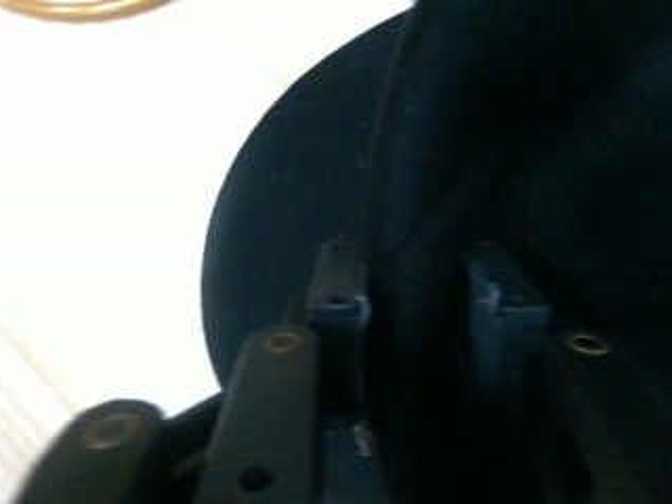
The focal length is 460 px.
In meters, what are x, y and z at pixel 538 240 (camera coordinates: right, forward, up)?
(0.055, 0.121, 0.003)

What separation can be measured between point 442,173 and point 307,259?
0.200 feet

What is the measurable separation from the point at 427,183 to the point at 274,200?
61 millimetres

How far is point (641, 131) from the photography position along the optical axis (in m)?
0.11

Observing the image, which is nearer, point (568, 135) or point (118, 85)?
point (568, 135)

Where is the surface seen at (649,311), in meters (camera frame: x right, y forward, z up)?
(0.085, 0.119, -0.016)

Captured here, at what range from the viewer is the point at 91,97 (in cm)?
15.9

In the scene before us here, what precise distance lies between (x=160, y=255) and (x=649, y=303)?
0.15 metres

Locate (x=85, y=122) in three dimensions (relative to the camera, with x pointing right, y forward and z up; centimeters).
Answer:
(-8.5, 16.0, 4.4)

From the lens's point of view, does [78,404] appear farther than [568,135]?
Yes

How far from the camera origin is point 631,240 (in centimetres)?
11.8

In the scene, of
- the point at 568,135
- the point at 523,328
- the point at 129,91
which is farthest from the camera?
the point at 129,91

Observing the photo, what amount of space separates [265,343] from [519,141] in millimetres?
79

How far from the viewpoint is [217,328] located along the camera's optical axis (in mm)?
149

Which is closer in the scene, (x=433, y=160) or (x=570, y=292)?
(x=433, y=160)

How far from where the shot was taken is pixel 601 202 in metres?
0.12

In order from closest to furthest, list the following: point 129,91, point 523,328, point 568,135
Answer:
point 523,328 < point 568,135 < point 129,91

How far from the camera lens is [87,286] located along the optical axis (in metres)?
0.16

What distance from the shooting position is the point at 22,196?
6.51 inches

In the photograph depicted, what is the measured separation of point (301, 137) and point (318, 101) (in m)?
0.01

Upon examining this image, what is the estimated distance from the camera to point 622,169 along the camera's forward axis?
11.6 centimetres

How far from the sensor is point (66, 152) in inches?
6.37

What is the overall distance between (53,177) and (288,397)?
0.14 m
